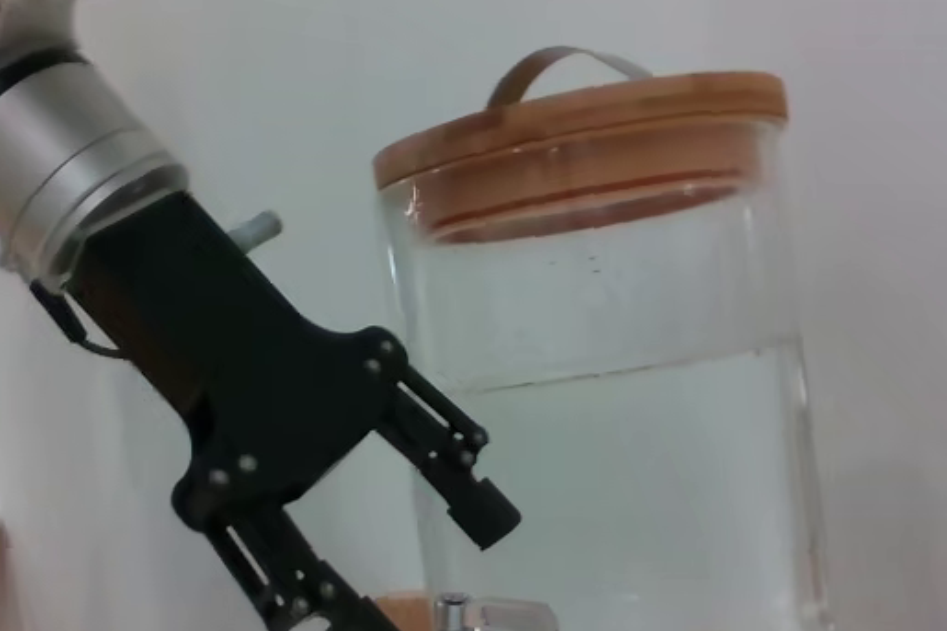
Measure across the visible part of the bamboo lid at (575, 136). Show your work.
True span ≈ 14.5 cm
Opposite edges: (376, 168), (785, 104)
Span in the image = sqrt((785 - 376)^2 + (168 - 104)^2) = 414 px
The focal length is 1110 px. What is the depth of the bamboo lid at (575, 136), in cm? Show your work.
Distance from the camera = focal length * true span / span in the image = 1110 * 14.5 / 414 = 38.9 cm
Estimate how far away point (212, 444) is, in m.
0.32
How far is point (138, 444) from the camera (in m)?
1.33
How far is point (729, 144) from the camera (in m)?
0.38
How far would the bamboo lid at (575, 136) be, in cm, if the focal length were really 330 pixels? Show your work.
Distance from the camera = focal length * true span / span in the image = 330 * 14.5 / 414 = 11.6 cm
